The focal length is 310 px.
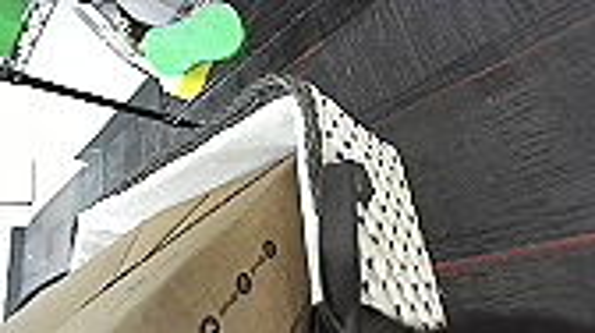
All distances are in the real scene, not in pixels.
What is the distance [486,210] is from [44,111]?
170.9 cm

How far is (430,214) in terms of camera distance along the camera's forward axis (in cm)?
61.4

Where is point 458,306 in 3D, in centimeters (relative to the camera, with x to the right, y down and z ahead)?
(30.7, 24.9, 55.7)

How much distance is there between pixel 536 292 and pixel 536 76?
0.36 metres

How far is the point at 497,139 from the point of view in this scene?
1.853 feet

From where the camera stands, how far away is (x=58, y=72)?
3.947 ft

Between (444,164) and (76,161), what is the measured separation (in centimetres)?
194.0

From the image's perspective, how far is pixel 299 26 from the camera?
2.993 feet

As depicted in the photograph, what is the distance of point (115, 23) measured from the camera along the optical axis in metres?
0.73

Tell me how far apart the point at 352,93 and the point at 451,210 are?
35.8 centimetres

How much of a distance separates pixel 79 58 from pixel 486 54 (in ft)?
4.32

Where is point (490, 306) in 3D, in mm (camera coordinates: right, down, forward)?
(345, 235, 526)

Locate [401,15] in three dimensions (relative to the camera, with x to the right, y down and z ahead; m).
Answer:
(0.262, -0.356, 0.714)

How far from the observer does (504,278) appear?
1.708 ft

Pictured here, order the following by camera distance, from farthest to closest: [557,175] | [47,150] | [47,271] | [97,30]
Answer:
[47,271] → [47,150] → [97,30] → [557,175]

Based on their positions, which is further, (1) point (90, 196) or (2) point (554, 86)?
(1) point (90, 196)

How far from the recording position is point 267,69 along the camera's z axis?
3.198 ft

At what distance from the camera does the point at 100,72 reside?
4.073 feet

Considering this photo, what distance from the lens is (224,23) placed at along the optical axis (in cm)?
66.4

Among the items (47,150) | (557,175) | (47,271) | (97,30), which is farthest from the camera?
(47,271)

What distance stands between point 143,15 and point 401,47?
84.2 cm

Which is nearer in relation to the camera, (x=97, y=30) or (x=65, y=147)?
(x=97, y=30)
